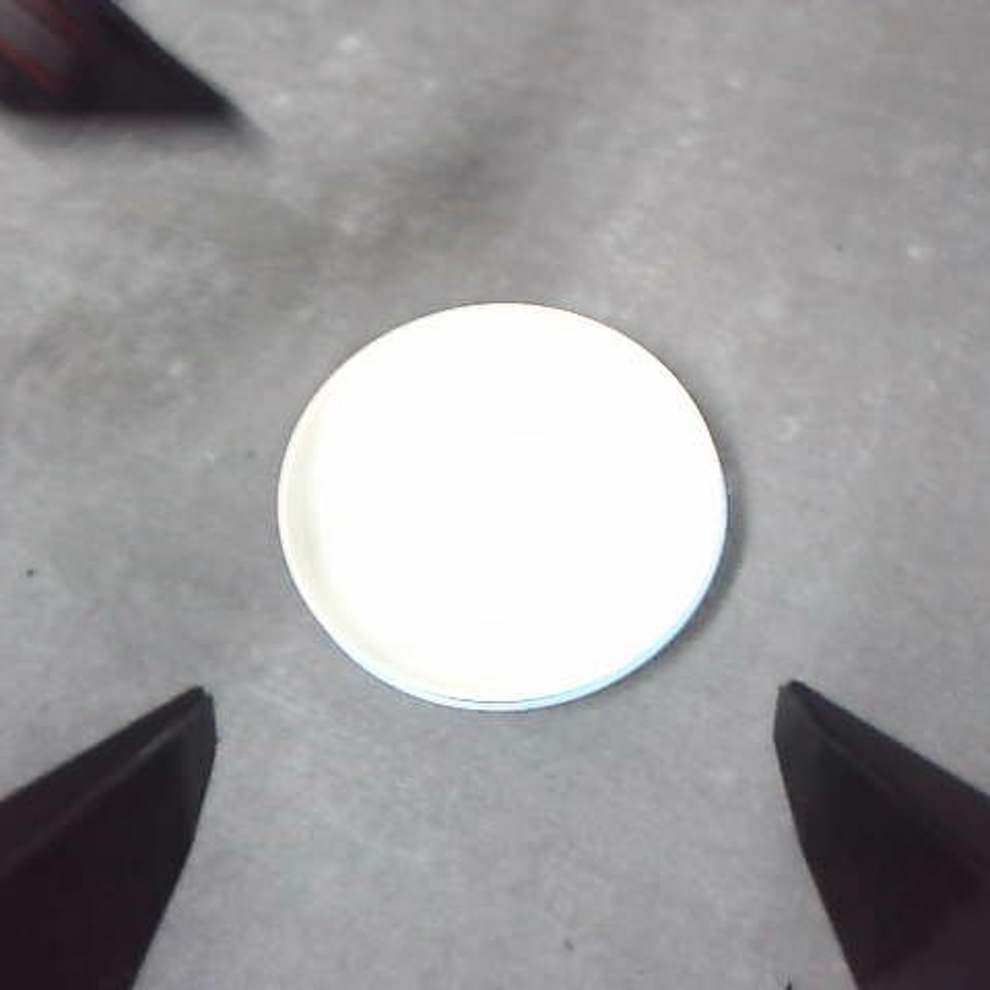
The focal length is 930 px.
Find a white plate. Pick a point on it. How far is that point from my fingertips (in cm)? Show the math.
Where the fingertips would meet: at (502, 715), depth: about 12.3 cm
White plate: at (500, 506), depth: about 45.3 cm
Ahead = object depth - fingertip depth = 45.3 - 12.3 = 33.0 cm
Right of the fingertips: about 0.2 cm
Down from the fingertips: about -2.3 cm
Total distance = sqrt(ahead^2 + right^2 + down^2) = sqrt(33.0^2 + 0.2^2 + (-2.3)^2) = 33.1 cm
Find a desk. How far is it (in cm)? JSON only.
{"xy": [933, 271], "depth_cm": 50.1}
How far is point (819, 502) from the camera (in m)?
0.440
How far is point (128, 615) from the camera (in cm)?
45.0
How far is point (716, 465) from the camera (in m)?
0.427
